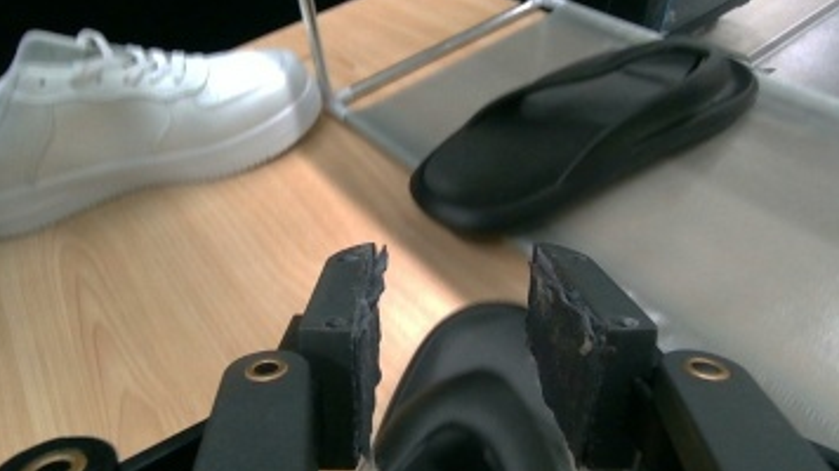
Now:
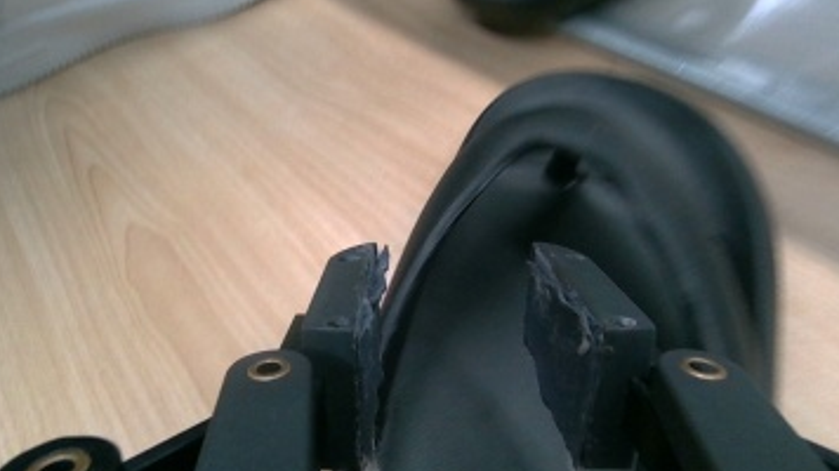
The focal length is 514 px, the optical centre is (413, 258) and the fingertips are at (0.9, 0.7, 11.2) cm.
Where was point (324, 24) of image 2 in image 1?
[311, 198]
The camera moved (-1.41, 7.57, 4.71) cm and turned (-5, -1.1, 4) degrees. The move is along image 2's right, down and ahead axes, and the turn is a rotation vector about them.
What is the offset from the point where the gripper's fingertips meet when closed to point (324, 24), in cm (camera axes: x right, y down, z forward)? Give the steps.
Same point in image 1: (311, 198)
Lens distortion: small
Corrected for the turn = (311, 198) rotated by (5, 1.1, -4) degrees = (314, 159)
Parallax in y = 159 − 24 = 135 px
Pixels from centre = 159 − 258 = -99 px
Depth = (focal length × move down − pixels from centre × move ahead) / parallax = (514 × 7.57 − (-99) × 4.71) / 135 = (3890.98 − (-466.29)) / 135 = 4357.27 / 135 = 32.3 cm
Right of the camera = (x − centre x) × depth / focal length = (324 − 413) × 32.3 / 514 = -5.6 cm
Down from the camera = (y − centre y) × depth / focal length = (24 − 258) × 32.3 / 514 = -14.7 cm
From the fingertips = (right, down, depth) − fingertips = (-5.6, -14.7, 32.3) − (0.9, 0.7, 11.2) = (-6.5, -15.4, 21.1) cm
Between the fingers? no
